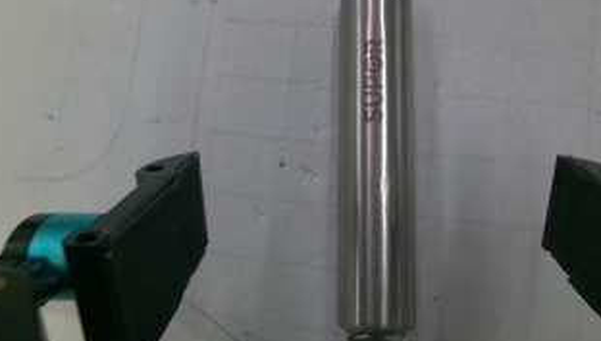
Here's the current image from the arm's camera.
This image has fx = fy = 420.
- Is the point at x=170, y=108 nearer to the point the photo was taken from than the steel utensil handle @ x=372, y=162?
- No
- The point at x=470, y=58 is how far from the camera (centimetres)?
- About 13.1 centimetres
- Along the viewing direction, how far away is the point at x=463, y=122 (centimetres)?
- About 13.0 centimetres
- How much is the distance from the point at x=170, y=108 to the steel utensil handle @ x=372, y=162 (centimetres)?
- About 7.3 centimetres
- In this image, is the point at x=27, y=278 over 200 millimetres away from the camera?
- No
